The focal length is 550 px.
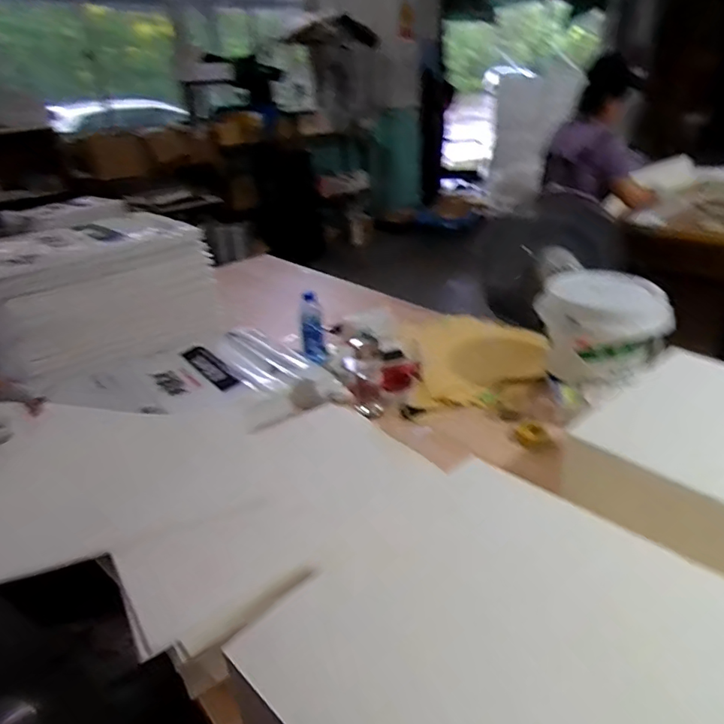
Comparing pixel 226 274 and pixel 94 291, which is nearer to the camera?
pixel 94 291

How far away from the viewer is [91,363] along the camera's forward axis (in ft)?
4.781

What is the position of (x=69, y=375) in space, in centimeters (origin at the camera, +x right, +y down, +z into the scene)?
(-77.3, 3.5, 144.3)

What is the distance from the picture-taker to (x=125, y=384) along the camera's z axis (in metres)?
1.405

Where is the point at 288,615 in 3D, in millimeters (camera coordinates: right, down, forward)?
(-93, 324, 697)

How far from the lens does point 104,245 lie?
1495 mm

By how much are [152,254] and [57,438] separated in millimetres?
638

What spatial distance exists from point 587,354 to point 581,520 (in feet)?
2.332

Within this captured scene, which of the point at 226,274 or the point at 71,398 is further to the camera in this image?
the point at 226,274

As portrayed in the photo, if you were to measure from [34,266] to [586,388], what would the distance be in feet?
4.403

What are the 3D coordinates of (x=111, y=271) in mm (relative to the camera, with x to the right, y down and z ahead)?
(-672, -243, 1463)

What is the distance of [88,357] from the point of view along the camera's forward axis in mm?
1447

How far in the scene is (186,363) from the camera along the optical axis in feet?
5.050

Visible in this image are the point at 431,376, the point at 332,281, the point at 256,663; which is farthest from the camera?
the point at 332,281

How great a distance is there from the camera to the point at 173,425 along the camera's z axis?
47.62 inches

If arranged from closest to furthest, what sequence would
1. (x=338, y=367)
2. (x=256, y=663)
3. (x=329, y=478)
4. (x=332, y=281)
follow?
1. (x=256, y=663)
2. (x=329, y=478)
3. (x=338, y=367)
4. (x=332, y=281)

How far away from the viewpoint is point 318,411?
122.6cm

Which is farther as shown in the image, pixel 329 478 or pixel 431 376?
pixel 431 376

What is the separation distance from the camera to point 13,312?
4.398 ft

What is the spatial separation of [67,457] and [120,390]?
1.145 ft

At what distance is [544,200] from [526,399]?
66.51 inches

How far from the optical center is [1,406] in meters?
1.047

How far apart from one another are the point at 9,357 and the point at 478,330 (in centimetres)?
126.8
